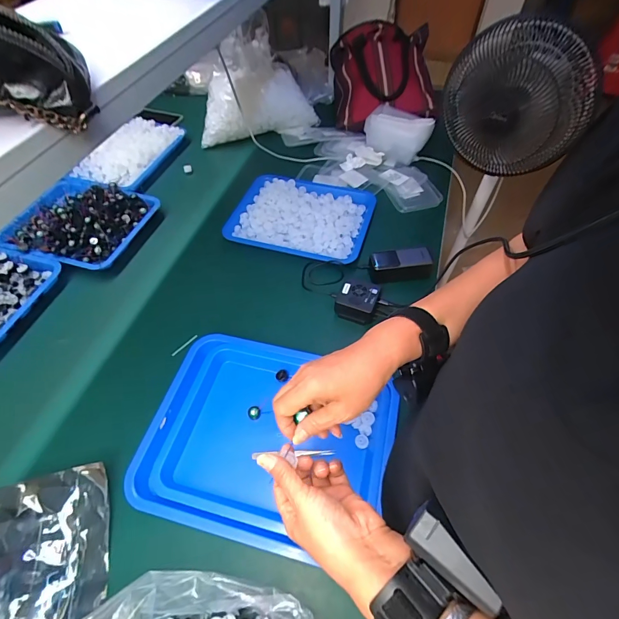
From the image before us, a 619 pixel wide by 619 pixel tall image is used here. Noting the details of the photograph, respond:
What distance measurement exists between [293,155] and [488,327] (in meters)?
0.836

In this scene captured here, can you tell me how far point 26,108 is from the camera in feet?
1.073

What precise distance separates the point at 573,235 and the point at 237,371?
21.43 inches

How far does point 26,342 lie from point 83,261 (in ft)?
0.649

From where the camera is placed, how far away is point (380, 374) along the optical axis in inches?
13.58

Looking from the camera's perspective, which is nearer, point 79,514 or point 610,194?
point 610,194

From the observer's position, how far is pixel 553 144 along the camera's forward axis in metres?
0.741

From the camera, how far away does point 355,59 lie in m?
1.011

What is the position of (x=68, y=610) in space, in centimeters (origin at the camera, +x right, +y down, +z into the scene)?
(-31.6, 39.5, 46.3)

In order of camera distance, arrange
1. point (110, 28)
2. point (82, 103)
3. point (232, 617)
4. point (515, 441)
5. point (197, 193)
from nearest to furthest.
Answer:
point (515, 441), point (82, 103), point (232, 617), point (110, 28), point (197, 193)

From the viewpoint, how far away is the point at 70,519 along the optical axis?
0.512 meters

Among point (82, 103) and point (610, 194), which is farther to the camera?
point (82, 103)

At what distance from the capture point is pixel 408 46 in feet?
3.476

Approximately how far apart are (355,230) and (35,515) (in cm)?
78.7

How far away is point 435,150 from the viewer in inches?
38.93

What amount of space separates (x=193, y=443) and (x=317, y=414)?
1.069 ft

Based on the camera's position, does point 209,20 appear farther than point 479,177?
No

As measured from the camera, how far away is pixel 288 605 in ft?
1.394

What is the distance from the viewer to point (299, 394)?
0.339m

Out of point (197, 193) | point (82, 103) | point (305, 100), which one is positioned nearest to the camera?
point (82, 103)

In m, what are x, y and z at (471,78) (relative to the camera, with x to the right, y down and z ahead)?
(0.352, -0.503, 0.768)

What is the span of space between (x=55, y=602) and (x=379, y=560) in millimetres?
473

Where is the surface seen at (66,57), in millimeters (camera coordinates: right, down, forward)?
(-231, -239, 335)
